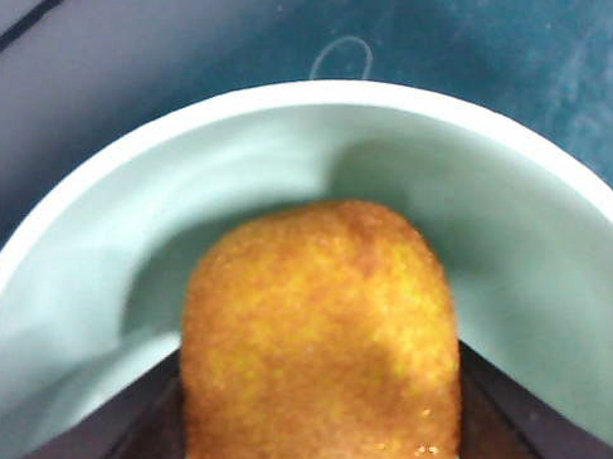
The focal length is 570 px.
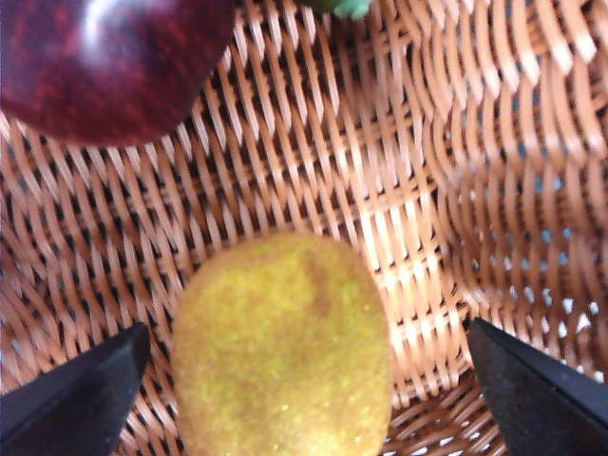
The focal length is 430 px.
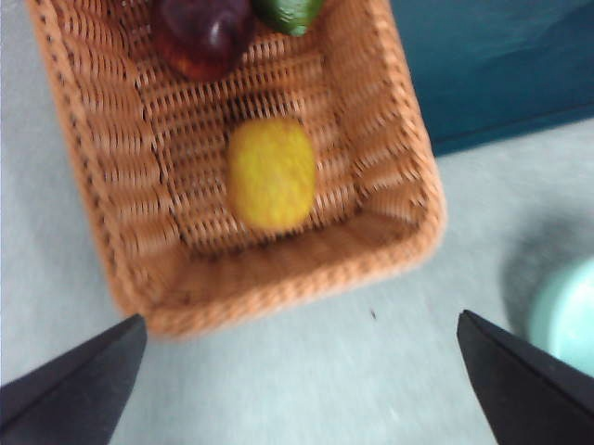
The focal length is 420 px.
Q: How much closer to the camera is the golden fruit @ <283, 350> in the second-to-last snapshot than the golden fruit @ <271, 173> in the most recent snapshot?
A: 5.9 in.
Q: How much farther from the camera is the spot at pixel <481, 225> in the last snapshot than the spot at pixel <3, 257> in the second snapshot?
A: 7.7 in.
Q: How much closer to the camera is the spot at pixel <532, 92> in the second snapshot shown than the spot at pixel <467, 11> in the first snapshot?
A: 1.5 in.
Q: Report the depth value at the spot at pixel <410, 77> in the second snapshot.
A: Approximately 5.3 in.
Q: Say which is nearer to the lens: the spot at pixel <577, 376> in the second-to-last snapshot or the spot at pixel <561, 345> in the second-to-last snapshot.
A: The spot at pixel <577, 376> in the second-to-last snapshot.
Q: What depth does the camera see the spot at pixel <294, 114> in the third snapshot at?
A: Approximately 11.8 in.
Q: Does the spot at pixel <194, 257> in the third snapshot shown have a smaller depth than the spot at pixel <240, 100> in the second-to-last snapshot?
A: Nope.
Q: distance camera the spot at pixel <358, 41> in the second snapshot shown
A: Approximately 5.3 in.
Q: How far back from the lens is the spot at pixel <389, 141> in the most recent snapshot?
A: Approximately 10.5 in.
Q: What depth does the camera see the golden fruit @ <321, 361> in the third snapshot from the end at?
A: Approximately 3.5 in.
